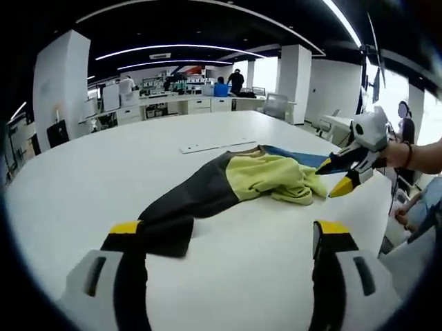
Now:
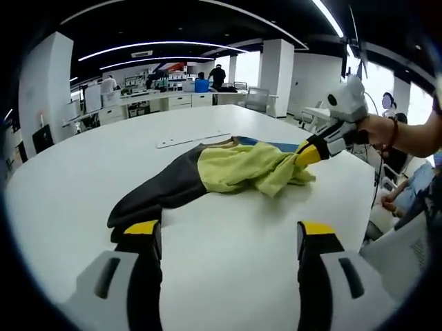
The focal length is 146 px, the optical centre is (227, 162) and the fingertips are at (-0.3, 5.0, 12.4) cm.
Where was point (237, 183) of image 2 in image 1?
[265, 191]
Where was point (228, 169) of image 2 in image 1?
[257, 179]
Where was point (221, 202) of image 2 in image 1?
[250, 210]
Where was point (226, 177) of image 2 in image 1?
[255, 186]
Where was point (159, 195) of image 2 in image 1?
[189, 204]
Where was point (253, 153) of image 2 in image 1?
[281, 163]
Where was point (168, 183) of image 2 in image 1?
[198, 191]
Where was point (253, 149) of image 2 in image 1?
[281, 160]
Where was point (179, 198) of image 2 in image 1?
[211, 208]
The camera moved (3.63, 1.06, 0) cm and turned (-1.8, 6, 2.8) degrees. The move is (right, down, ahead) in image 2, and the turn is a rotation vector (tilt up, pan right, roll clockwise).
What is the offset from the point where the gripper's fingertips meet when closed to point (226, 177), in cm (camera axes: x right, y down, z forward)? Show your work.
Same point in image 1: (255, 186)
Lens distortion: too large to triangulate
Depth by eye ~ 32.4 cm
Right of the camera = (x - centre x) * depth / focal length = (226 - 227) * 32.4 / 146 = -0.2 cm
Down from the camera = (y - centre y) * depth / focal length = (177 - 162) * 32.4 / 146 = 3.3 cm
Offset = (right, down, depth) - fingertips = (-0.2, 3.3, 32.4) - (-0.3, 5.0, 12.4) = (0.1, -1.7, 20.0) cm
Is that point where the fingertips would close? no
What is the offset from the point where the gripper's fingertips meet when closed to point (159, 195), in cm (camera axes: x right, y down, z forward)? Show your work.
Same point in image 1: (189, 204)
Lens distortion: too large to triangulate
Depth by eye ~ 24.9 cm
Right of the camera ~ -12.9 cm
Down from the camera ~ 6.2 cm
Offset = (right, down, depth) - fingertips = (-12.9, 6.2, 24.9) - (-0.3, 5.0, 12.4) = (-12.6, 1.2, 12.5) cm
Is that point where the fingertips would close? no
